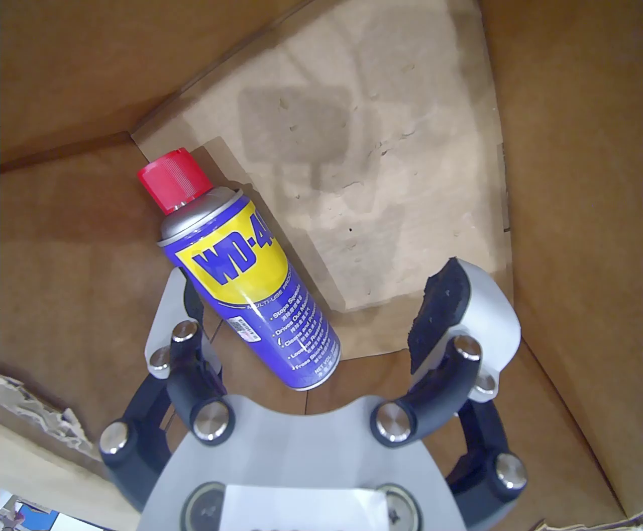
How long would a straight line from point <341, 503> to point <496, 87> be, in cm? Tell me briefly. The actual distance between point <341, 503> and point <496, 87> is close to 18.7cm.
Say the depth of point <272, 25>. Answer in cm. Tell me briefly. The z-distance from the camera to point <272, 25> is 12.0cm.
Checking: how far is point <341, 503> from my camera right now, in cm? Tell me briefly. Point <341, 503> has a depth from the camera of 4.4cm.
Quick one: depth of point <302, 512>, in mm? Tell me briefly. The camera is separated from point <302, 512> by 43mm.
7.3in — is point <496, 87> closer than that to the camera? Yes.
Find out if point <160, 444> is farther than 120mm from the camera No.
